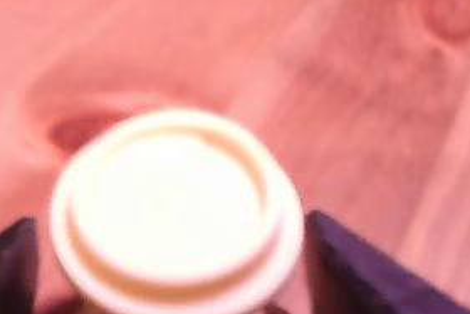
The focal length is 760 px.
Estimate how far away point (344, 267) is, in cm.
10.8
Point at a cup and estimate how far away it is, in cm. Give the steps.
Location: (175, 214)
Endpoints: (82, 295), (298, 201)
Span in pixels = √((298 - 82)² + (295 - 201)²) = 236 px
Actual span ≈ 3.4 cm
Depth = focal length × actual span / span in pixels = 760 × 3.4 / 236 = 10.9 cm
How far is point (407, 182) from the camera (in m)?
0.164
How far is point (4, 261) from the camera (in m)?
0.113
